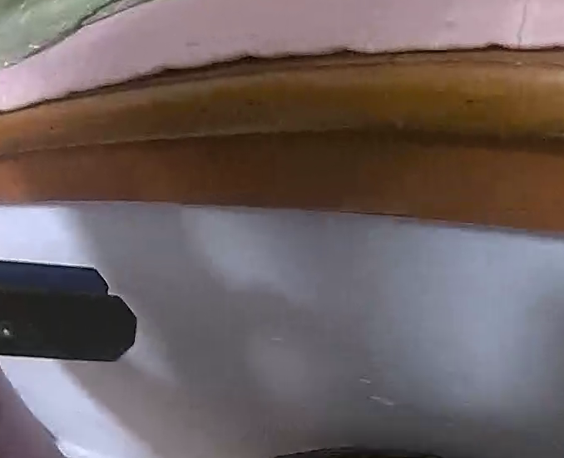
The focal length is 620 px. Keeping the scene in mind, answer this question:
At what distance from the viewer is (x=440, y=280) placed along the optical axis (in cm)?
24.3

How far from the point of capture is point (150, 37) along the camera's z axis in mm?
234

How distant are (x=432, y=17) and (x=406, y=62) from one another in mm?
19

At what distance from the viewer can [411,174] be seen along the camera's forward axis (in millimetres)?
189

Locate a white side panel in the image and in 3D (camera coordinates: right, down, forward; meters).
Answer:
(477, 351), at (0.086, 0.053, 0.260)

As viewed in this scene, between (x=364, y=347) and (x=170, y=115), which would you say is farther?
(x=364, y=347)

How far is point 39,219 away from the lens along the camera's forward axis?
0.357 meters

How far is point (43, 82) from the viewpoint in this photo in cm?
25.1

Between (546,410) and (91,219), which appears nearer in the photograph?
(546,410)

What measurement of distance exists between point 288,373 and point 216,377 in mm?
63

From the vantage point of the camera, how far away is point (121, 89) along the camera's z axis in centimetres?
21.8

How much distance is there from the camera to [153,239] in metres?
0.314

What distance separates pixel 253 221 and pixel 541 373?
145mm

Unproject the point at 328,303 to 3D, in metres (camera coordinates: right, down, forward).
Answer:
(0.021, 0.035, 0.286)

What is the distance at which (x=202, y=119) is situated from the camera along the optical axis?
201 mm

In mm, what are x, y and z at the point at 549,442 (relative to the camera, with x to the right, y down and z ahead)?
(135, 107, 279)

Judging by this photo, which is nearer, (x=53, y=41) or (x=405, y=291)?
(x=405, y=291)

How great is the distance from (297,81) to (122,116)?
0.249 ft
